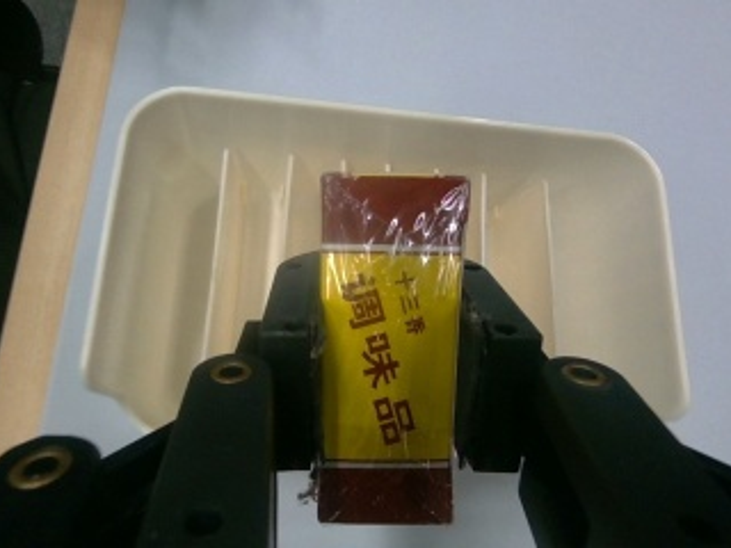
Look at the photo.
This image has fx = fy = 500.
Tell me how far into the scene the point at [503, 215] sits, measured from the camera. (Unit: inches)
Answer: 11.4 in
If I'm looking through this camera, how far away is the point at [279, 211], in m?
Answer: 0.276 m
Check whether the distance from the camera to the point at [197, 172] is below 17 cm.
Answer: no
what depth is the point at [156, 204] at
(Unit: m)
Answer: 0.235 m
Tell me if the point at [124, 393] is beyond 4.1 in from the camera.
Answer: yes
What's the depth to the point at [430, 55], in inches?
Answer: 13.6 in
